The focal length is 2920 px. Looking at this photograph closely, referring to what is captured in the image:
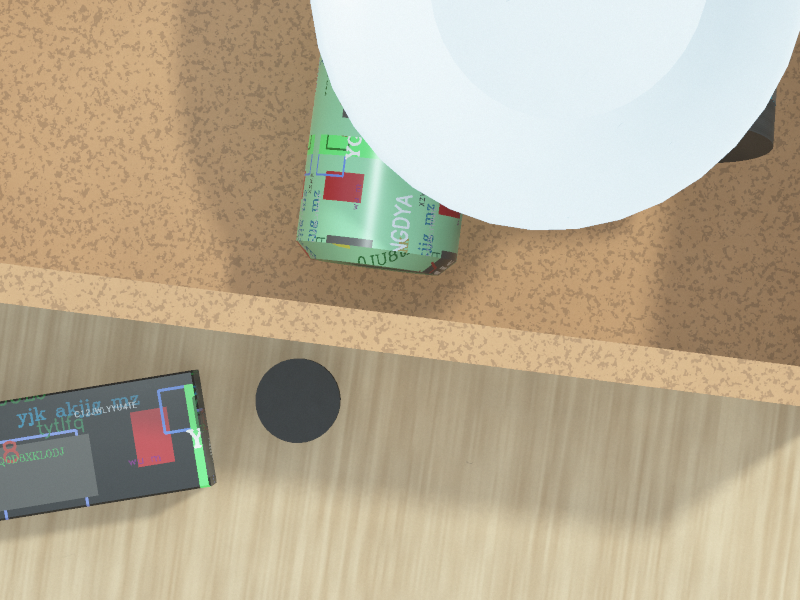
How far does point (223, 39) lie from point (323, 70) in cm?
6.1

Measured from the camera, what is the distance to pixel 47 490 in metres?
1.104

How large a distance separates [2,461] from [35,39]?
6.57 inches

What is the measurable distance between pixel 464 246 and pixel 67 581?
0.203m

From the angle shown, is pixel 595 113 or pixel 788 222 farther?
pixel 788 222

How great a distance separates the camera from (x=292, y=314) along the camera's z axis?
1.021 m

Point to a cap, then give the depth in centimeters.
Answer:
(297, 400), 112.1 centimeters

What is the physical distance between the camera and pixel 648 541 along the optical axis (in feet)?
3.737

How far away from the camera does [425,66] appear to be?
105.9 cm

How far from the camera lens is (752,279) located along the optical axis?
3.734 ft

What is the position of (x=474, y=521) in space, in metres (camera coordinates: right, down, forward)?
(0.029, 0.086, 1.139)

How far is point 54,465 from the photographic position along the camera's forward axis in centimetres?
110.4

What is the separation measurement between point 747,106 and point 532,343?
0.365 feet

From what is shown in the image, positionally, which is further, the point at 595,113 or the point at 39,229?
the point at 39,229

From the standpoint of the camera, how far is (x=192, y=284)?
3.733ft

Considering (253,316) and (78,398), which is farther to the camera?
(78,398)

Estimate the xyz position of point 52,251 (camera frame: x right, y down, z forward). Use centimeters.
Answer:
(-13.6, -1.9, 113.8)

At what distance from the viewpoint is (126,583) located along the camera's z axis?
1.139 meters
